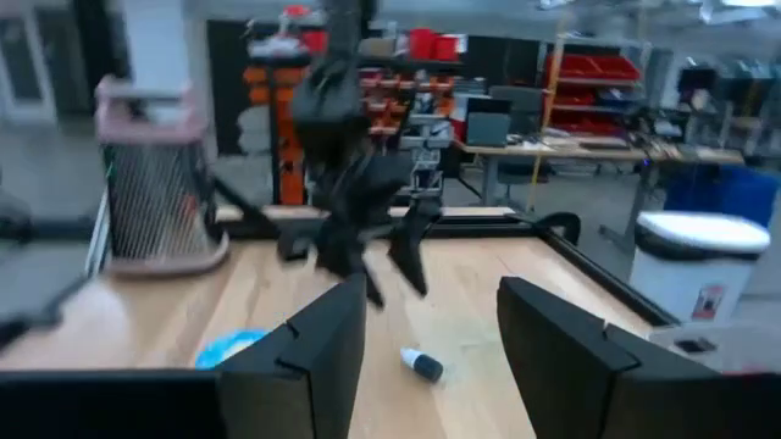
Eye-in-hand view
The remaining forward travel before the fingers are even with the white-capped marker is 21.6 cm.
